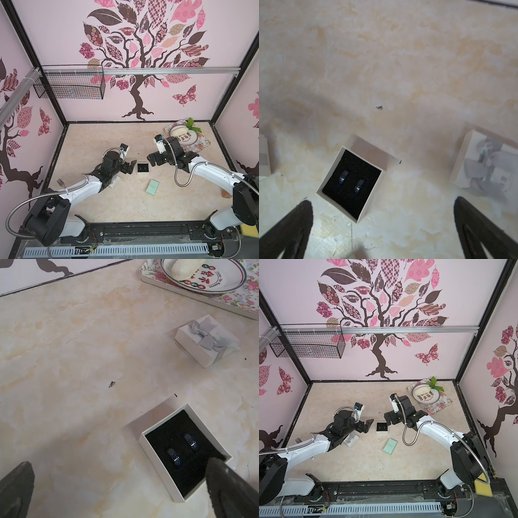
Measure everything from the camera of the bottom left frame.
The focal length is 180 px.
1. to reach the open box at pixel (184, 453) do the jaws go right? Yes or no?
Yes.
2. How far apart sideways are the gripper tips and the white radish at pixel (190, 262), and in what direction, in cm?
15.9 centimetres right.
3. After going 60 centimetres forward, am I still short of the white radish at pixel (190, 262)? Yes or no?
No.
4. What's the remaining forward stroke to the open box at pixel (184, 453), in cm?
8.0 centimetres.
